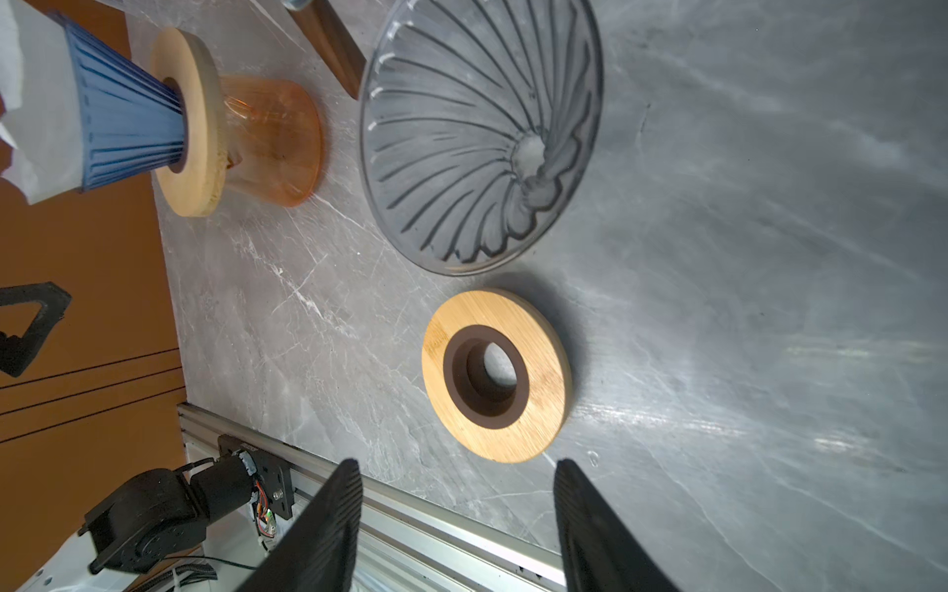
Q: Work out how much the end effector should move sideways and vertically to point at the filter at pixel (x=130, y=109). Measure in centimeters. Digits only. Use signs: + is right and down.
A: [-20, -9]
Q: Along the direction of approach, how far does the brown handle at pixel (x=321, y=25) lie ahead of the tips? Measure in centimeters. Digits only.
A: 16
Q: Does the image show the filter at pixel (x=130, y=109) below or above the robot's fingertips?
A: above
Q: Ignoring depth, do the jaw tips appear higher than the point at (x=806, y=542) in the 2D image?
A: yes
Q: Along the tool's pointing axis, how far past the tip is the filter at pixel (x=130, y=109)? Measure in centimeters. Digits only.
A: 16
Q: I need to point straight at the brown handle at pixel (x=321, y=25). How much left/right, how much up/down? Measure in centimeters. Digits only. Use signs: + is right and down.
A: [-7, -12]
